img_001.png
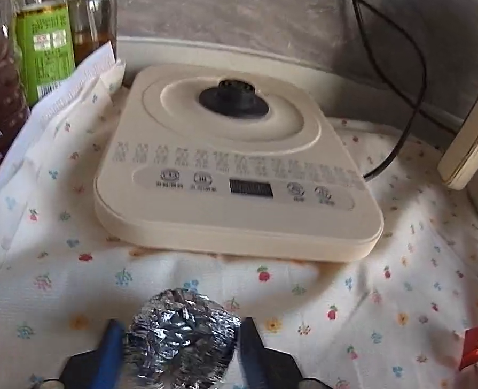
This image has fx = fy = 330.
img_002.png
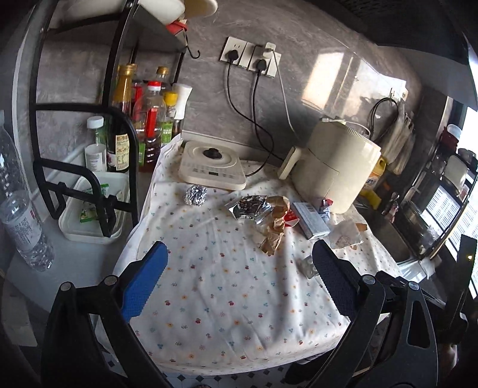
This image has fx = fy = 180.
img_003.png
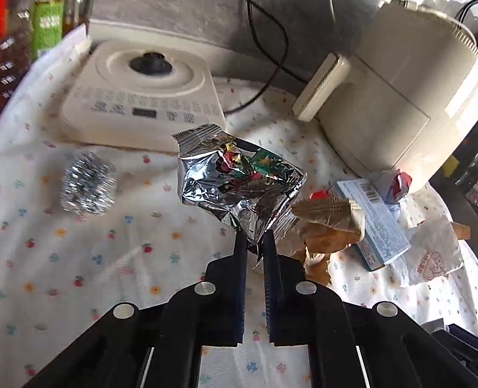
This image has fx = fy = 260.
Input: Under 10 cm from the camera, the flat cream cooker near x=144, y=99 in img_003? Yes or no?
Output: no
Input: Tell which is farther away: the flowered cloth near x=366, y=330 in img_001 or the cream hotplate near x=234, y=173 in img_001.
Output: the cream hotplate
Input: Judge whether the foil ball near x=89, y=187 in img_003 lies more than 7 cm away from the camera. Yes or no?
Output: yes
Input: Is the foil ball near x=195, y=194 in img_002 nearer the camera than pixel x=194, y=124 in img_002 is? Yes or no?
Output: yes
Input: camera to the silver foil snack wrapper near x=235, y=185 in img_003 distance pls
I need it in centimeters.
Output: 14.1 cm
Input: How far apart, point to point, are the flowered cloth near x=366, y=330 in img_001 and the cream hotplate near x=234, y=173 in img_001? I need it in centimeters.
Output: 11.5 cm
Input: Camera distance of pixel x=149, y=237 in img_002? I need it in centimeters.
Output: 27.2 cm
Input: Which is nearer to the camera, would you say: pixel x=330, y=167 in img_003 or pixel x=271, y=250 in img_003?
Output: pixel x=271, y=250 in img_003
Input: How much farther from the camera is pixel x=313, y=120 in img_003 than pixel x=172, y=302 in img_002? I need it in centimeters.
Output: 18.9 cm
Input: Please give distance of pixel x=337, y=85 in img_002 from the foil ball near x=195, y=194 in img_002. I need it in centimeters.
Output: 62.2 cm
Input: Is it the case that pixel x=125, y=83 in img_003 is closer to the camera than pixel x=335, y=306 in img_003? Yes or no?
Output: no
